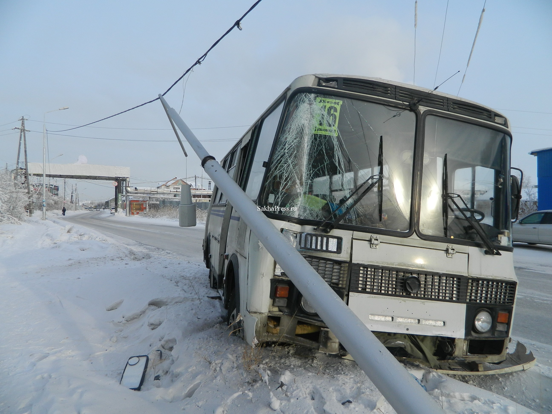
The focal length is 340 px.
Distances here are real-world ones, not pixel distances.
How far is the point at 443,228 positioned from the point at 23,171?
37901 mm

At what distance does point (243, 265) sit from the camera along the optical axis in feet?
10.6

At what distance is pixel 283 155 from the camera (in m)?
3.10

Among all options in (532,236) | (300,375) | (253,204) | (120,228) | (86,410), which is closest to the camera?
(253,204)

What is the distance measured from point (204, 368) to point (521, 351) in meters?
3.41

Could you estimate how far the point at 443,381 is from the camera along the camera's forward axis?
2945 millimetres

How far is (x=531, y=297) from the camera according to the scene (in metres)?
6.43

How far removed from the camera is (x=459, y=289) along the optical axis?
300cm

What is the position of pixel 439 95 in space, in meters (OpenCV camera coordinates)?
(1.61, -1.10, 3.30)

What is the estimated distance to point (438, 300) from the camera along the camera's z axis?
2928 mm

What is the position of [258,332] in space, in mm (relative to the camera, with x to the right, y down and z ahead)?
(-154, 1073, 2865)

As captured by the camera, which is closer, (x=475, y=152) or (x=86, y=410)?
(x=86, y=410)

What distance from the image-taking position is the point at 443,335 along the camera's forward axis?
116 inches

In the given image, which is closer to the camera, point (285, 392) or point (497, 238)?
point (285, 392)

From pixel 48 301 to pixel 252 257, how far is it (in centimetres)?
441

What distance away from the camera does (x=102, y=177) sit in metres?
51.3

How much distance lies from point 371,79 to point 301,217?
1.51m

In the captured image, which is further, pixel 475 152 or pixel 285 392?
pixel 475 152

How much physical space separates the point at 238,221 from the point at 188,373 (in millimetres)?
1593

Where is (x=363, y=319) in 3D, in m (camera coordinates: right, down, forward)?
(0.75, 0.98, 2.90)

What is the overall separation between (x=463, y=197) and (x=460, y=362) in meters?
1.66

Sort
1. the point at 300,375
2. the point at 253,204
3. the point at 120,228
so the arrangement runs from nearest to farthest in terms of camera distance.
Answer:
1. the point at 253,204
2. the point at 300,375
3. the point at 120,228

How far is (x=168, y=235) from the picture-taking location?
18734 millimetres
